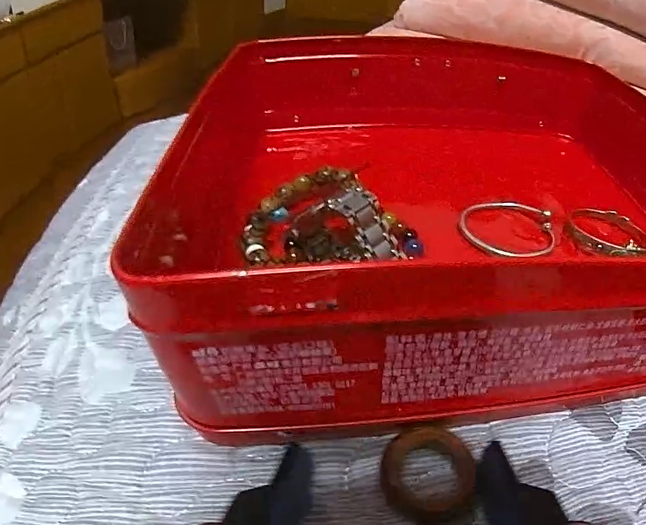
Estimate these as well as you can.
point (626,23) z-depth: 61.7 cm.
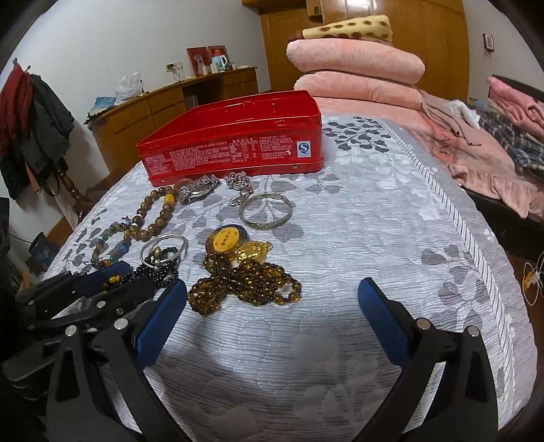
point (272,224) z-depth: 17.4 cm.
